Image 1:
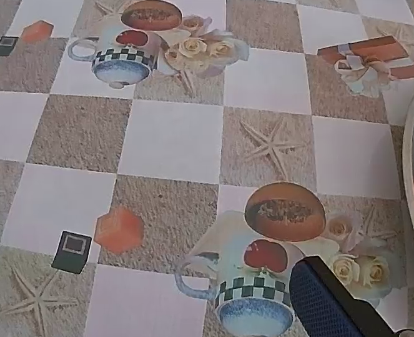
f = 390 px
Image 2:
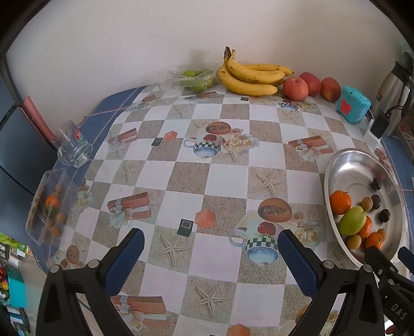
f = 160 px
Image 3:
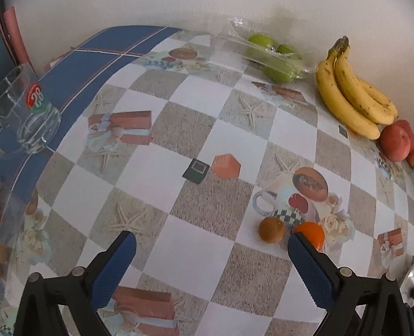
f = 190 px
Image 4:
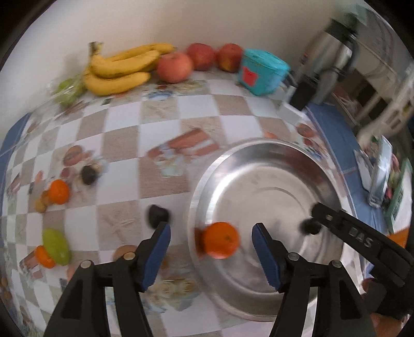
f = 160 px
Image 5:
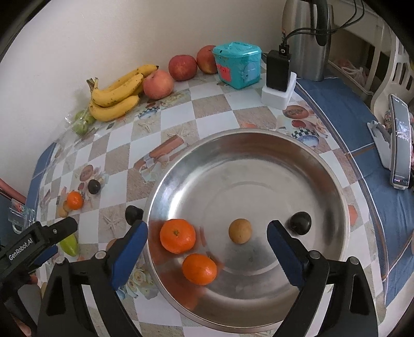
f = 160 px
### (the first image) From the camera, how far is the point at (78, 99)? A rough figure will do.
27 cm.

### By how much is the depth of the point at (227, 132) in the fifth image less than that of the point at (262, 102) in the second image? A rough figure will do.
18 cm.

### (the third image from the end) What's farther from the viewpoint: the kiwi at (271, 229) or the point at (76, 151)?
The point at (76, 151).

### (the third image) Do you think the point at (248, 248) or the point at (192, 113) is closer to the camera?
The point at (248, 248).

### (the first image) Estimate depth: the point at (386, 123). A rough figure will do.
28 cm.

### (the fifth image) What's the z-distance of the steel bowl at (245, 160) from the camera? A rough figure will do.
21 cm.

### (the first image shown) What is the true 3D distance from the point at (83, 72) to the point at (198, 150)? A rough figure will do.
11 cm.

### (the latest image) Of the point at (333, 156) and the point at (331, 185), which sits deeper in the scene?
The point at (333, 156).

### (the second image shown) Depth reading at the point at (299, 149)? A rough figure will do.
28 cm.

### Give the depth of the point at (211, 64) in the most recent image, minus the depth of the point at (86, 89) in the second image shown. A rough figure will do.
-27 cm.

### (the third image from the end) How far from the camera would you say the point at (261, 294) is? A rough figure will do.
14 cm.

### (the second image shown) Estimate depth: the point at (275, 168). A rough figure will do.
26 cm.

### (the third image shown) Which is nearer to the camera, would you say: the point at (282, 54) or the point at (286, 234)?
The point at (286, 234).

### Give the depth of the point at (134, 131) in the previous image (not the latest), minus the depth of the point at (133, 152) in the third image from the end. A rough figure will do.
3 cm.

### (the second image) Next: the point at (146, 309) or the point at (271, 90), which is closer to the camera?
The point at (146, 309).

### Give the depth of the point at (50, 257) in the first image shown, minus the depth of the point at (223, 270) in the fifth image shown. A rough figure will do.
6 cm.

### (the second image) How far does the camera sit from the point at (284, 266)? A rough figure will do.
17 cm.

